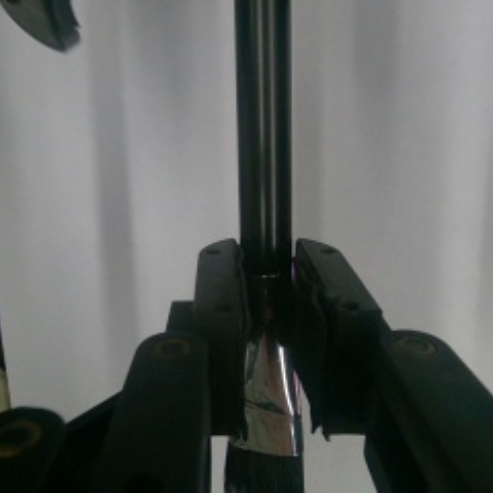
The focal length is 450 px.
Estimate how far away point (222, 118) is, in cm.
19.4
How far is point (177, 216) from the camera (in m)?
0.201
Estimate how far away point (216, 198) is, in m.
0.201
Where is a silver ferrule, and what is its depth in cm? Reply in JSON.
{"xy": [272, 436], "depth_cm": 8.8}
